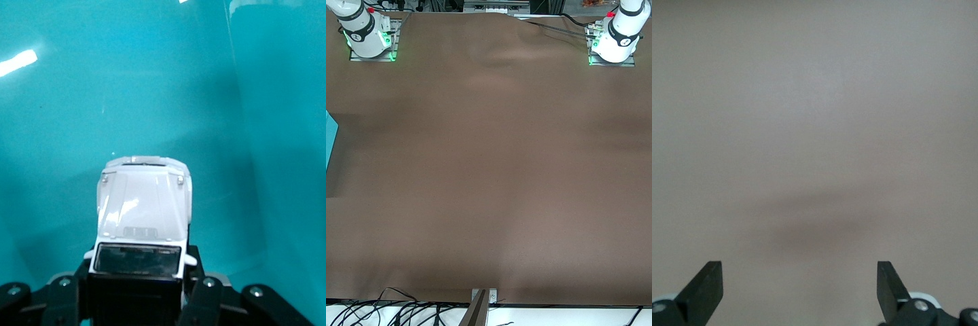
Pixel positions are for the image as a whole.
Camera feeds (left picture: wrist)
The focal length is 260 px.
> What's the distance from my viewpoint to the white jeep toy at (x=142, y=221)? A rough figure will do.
0.14 meters.
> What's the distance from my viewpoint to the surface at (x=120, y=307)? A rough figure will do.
0.12 meters.
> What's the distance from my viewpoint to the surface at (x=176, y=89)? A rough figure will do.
0.21 meters.
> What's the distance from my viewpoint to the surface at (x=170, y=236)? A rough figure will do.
0.14 meters.
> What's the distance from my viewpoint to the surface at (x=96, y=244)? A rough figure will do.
0.13 meters.
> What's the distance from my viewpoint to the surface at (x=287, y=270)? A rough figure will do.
0.23 meters.
